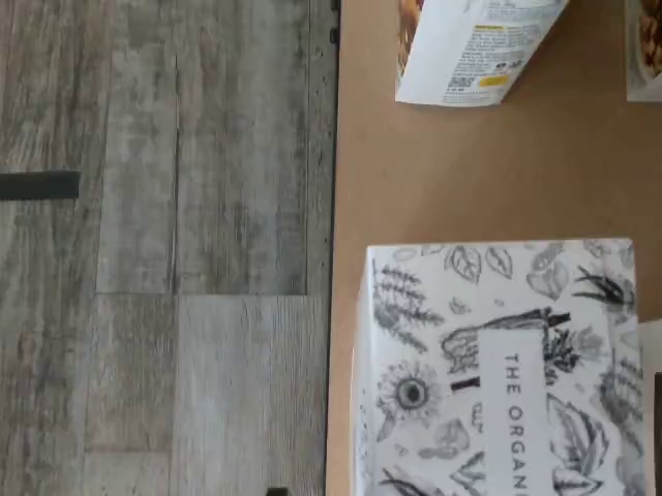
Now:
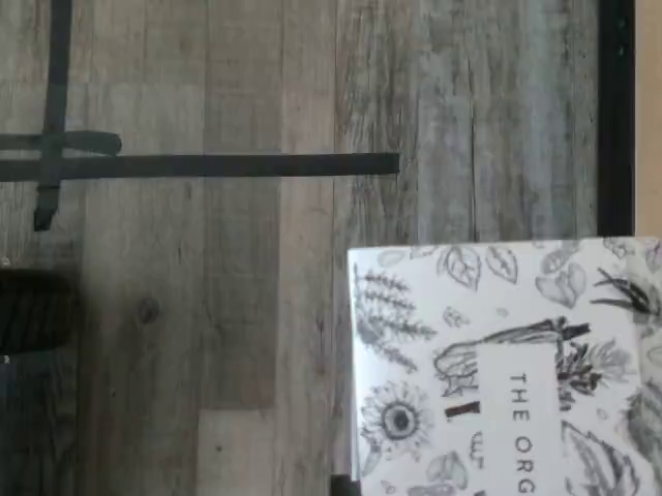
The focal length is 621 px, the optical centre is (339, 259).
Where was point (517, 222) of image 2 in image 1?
[231, 262]
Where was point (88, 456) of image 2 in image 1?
out of view
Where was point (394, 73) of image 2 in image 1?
[80, 73]
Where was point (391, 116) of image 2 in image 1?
[73, 125]
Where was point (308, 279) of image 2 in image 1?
out of view
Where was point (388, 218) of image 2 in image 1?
[60, 256]
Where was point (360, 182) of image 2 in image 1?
[27, 209]
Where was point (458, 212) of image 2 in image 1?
[154, 248]
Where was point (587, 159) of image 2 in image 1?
[323, 182]
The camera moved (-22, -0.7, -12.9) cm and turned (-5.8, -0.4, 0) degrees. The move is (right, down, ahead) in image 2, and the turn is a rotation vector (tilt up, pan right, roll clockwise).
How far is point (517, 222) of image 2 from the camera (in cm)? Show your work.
In image 1: (231, 262)
Lens distortion: small
Corrected for the turn = (231, 262) rotated by (5.8, 0.4, 0) degrees = (235, 199)
Shift in x = 235 - 517 = -282 px
Pixels from centre = 235 - 339 = -104 px
Depth = (focal length * move right - pixels from centre * move ahead) / shift = (621 * (-22) - (-104) * (-12.9)) / (-282) = (-13662 - 1341.6) / (-282) = -15003.6 / (-282) = 53.2 cm
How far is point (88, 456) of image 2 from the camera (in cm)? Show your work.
In image 1: out of view, so can't triangulate
Depth ~ 52.3 cm
